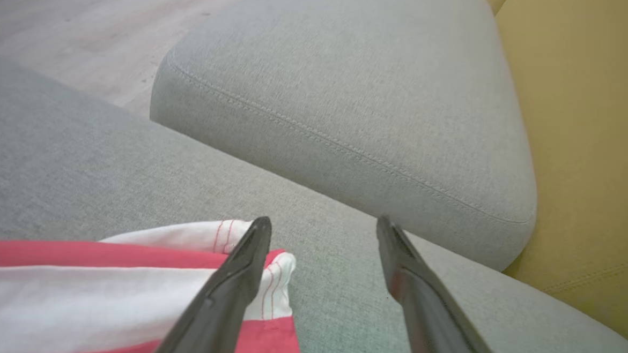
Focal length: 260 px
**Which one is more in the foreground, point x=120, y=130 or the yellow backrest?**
Point x=120, y=130.

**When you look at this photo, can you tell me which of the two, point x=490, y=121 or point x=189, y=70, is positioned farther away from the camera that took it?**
Point x=490, y=121.

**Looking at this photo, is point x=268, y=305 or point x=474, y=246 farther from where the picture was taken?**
Point x=474, y=246.

